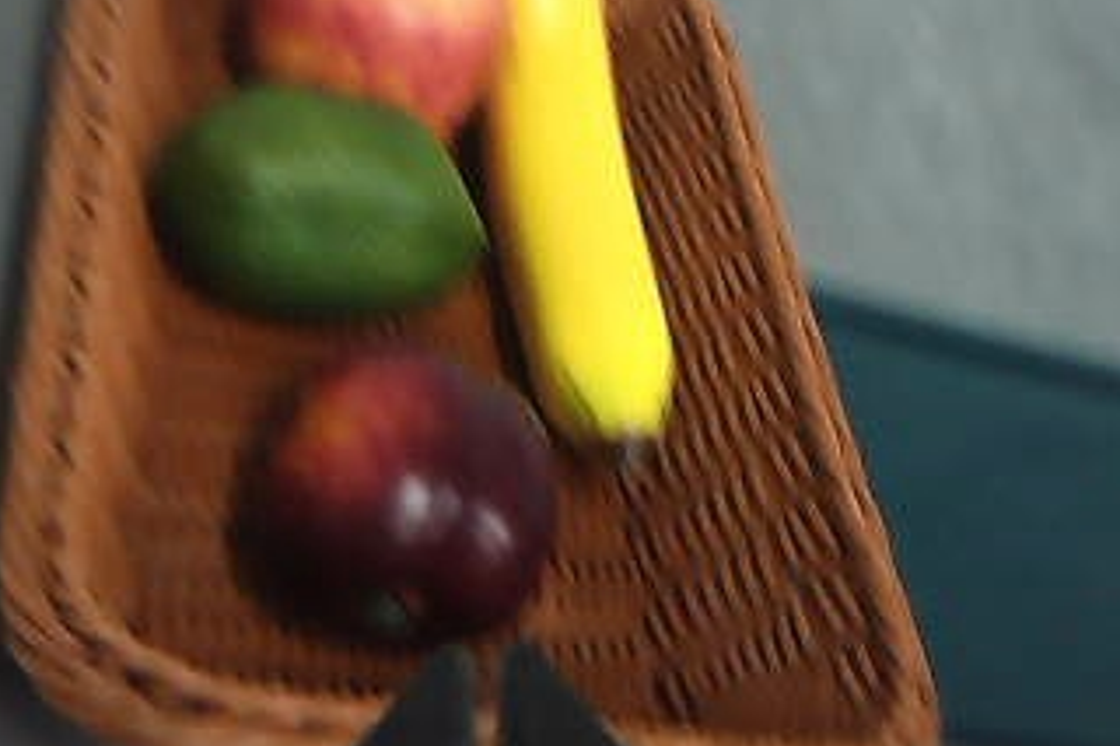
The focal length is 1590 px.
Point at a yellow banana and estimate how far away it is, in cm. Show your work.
Location: (568, 120)
Edge pixels: (489, 110), (613, 87)
Size in the image = √((613 − 489)² + (110 − 87)²) = 126 px
Physical size ≈ 3.6 cm
Distance from the camera = focal length × physical size / size in the image = 1590 × 3.6 / 126 = 45.4 cm
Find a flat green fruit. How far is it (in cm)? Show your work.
Location: (323, 204)
Edge pixels: (152, 204), (474, 204)
Size in the image = 474 − 152 = 322 px
Physical size ≈ 7.7 cm
Distance from the camera = focal length × physical size / size in the image = 1590 × 7.7 / 322 = 38.0 cm
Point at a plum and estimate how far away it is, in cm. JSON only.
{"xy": [404, 495], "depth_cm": 31.6}
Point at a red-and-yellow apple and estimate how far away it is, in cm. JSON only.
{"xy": [376, 1], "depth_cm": 40.1}
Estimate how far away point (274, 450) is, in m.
0.327
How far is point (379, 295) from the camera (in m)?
0.383
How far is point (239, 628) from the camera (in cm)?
34.3
